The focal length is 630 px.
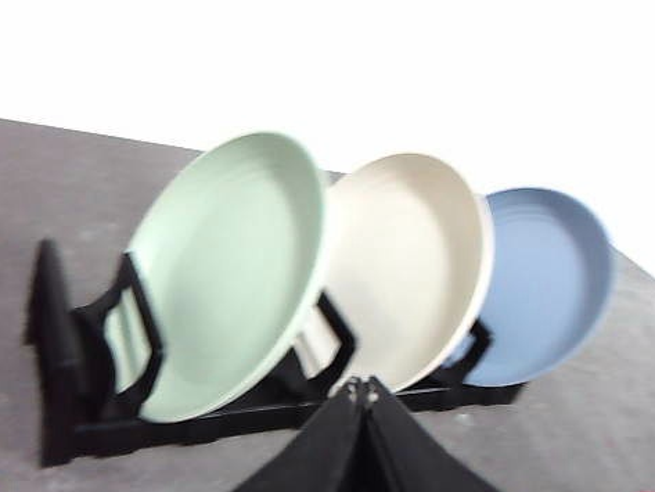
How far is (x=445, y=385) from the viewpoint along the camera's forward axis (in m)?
0.527

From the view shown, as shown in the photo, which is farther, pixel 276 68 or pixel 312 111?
pixel 312 111

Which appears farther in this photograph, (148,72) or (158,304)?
(148,72)

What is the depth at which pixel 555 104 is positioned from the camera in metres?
1.035

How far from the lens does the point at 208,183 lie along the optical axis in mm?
471

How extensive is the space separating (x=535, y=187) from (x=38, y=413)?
0.450 m

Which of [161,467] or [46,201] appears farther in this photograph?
[46,201]

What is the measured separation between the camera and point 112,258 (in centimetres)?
56.1

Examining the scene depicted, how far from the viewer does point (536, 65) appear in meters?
0.969

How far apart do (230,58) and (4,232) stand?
35.5 cm

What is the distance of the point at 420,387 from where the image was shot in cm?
51.6

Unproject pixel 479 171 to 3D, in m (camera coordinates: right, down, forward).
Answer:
(0.260, -0.128, 1.066)

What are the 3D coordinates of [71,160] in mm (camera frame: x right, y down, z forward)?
(-267, -89, 682)

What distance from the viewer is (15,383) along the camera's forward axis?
1.345ft

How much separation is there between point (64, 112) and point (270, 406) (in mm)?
471

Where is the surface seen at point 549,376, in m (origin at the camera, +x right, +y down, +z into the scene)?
(0.230, 0.136, 0.640)

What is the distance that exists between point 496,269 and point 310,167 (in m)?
0.264

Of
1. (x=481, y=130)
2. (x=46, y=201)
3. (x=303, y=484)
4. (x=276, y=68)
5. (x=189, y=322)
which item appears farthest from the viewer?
(x=481, y=130)

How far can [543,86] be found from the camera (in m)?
0.999

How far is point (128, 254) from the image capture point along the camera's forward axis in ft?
1.446

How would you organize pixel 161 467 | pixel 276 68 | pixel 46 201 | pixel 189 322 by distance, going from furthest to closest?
pixel 276 68 → pixel 46 201 → pixel 189 322 → pixel 161 467

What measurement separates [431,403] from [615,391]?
0.262m

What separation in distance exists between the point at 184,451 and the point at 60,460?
75 millimetres
